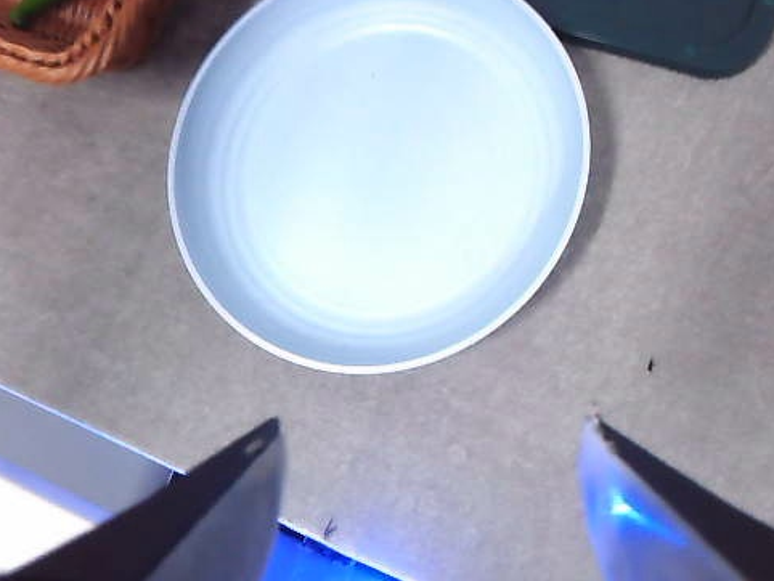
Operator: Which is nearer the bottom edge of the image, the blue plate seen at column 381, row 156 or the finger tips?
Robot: The finger tips.
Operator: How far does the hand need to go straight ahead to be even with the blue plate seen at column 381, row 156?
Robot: About 0.253 m.
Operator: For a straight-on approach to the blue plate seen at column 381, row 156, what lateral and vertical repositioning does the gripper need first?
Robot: 0.026 m left and 0.008 m up.
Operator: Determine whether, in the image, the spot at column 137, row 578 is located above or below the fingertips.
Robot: Below.
